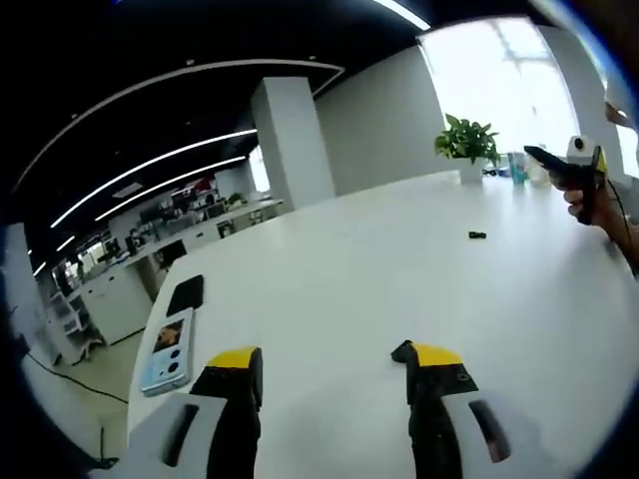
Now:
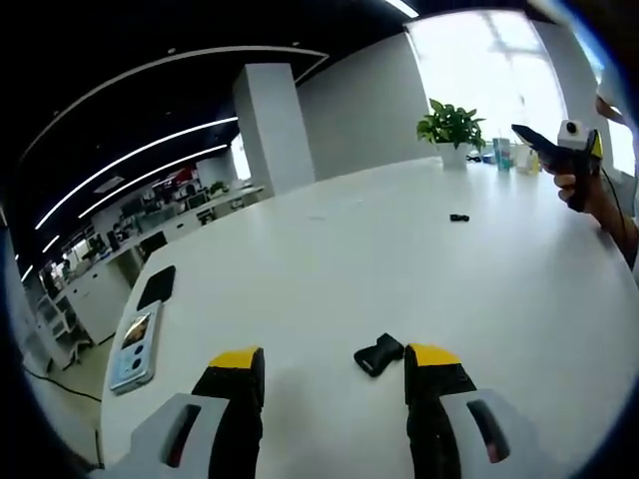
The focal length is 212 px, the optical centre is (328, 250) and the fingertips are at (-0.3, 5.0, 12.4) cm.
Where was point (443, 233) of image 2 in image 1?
[460, 248]
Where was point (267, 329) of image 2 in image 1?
[291, 336]
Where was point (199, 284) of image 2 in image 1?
[231, 295]
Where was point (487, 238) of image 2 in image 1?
[503, 252]
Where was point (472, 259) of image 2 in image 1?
[488, 273]
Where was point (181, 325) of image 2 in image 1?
[213, 332]
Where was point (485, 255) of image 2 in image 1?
[500, 269]
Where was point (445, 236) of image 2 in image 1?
[462, 251]
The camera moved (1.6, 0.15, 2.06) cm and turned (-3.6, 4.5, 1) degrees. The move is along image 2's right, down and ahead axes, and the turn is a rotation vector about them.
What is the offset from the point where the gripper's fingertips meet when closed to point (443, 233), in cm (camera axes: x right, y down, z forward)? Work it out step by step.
Same point in image 1: (460, 248)
Lens distortion: too large to triangulate
Depth by eye: about 25.6 cm
Right of the camera: about 15.7 cm
Down from the camera: about -2.4 cm
From the fingertips = (right, down, depth) - fingertips = (15.7, -2.4, 25.6) - (-0.3, 5.0, 12.4) = (16.0, -7.4, 13.2) cm
Between the fingers? no
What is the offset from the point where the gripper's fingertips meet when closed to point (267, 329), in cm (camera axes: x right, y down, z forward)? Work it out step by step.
Same point in image 1: (291, 336)
Lens distortion: too large to triangulate
Depth by eye: about 16.4 cm
Right of the camera: about -5.2 cm
Down from the camera: about 6.6 cm
From the fingertips = (right, down, depth) - fingertips = (-5.2, 6.6, 16.4) - (-0.3, 5.0, 12.4) = (-4.9, 1.6, 4.0) cm
Between the fingers? no
